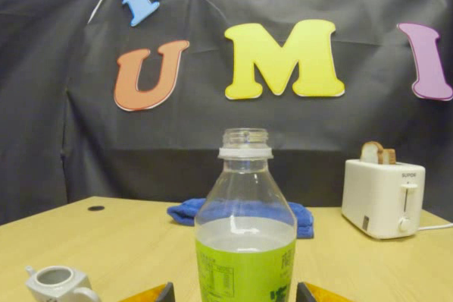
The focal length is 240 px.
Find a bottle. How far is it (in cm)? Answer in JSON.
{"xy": [246, 218], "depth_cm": 13.1}
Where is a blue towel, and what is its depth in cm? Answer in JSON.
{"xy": [182, 211], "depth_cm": 54.2}
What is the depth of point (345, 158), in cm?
61.8
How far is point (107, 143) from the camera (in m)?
0.85
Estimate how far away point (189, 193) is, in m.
0.77
